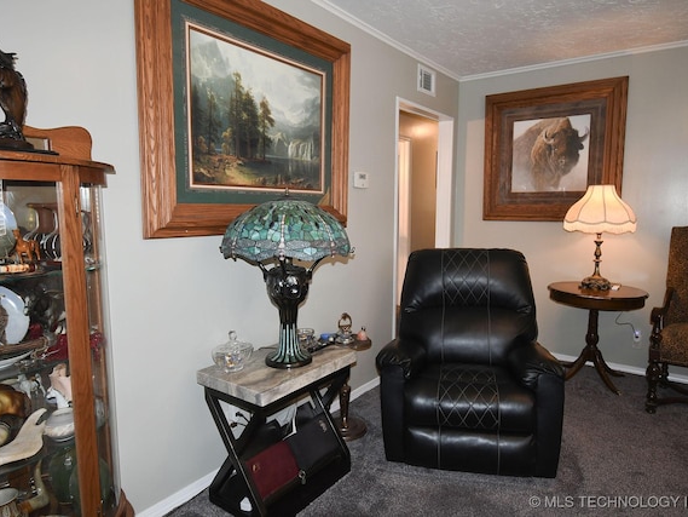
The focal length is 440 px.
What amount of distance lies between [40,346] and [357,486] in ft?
4.94

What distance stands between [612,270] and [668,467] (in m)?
1.70

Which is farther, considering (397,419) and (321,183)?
(321,183)

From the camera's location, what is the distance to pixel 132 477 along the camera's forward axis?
1840 mm

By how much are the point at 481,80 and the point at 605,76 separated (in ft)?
3.27

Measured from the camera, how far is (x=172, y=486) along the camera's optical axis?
2005mm

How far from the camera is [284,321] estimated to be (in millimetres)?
2016

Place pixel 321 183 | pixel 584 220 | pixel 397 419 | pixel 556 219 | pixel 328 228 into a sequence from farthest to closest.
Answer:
pixel 556 219
pixel 584 220
pixel 321 183
pixel 397 419
pixel 328 228

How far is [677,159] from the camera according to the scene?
3188 mm

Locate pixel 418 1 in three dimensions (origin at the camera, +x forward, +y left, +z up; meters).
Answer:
(2.49, -0.42, 1.45)

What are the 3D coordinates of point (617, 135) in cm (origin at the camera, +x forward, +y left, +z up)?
(336, -212, 96)

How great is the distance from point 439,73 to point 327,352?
2676 mm

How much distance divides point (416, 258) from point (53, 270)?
1976mm

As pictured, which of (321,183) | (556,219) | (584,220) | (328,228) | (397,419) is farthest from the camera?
(556,219)

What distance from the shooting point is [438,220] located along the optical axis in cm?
423

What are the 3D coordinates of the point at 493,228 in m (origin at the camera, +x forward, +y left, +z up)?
(4.04, -1.39, 0.28)

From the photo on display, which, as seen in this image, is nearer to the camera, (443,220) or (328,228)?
(328,228)

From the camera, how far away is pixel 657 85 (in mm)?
3222

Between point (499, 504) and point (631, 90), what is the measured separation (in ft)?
10.3

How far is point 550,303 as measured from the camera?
3834 mm

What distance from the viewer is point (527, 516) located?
188 cm

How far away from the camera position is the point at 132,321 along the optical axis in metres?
1.80

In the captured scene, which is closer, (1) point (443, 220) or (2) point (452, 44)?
(2) point (452, 44)
